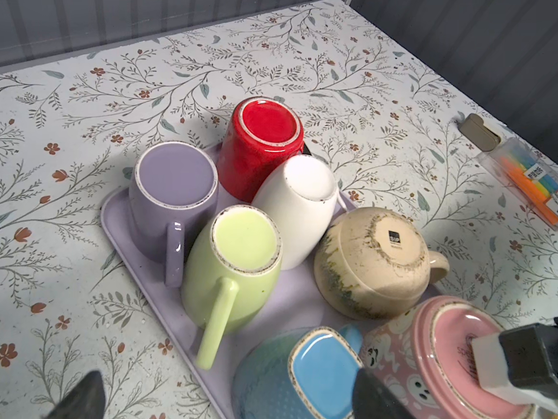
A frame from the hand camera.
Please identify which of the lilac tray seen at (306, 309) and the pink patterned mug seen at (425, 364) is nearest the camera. pink patterned mug
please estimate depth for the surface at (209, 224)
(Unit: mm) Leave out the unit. 249
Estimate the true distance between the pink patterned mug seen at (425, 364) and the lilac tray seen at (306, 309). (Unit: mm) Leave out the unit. 142
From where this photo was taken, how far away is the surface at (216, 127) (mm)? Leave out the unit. 448
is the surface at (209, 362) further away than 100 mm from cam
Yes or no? Yes
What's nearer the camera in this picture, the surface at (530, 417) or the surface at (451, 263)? surface at (530, 417)
